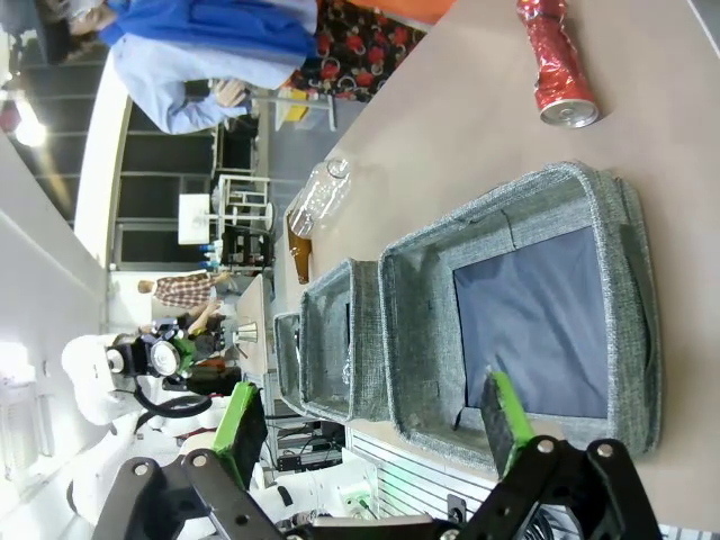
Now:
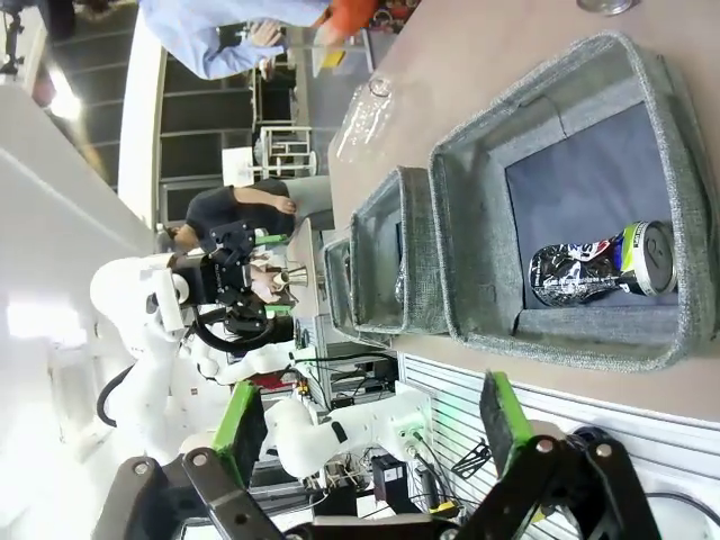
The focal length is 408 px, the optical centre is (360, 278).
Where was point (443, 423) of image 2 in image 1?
[389, 493]
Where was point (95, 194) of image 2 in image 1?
[52, 229]
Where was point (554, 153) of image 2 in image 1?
[502, 262]
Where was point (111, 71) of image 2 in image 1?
[78, 103]
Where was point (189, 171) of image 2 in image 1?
[146, 213]
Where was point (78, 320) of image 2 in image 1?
[27, 355]
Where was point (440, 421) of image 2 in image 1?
[386, 490]
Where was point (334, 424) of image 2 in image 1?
[280, 488]
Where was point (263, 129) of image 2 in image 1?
[222, 177]
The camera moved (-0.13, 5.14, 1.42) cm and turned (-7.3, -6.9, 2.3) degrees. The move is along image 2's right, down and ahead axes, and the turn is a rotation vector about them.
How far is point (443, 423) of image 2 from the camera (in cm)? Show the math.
Same point in image 1: (389, 493)
Lens distortion: too large to triangulate
Depth by eye ≈ 95.3 cm
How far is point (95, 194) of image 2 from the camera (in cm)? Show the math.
Same point in image 1: (52, 229)
Lens distortion: too large to triangulate
Depth by eye ≈ 328.6 cm
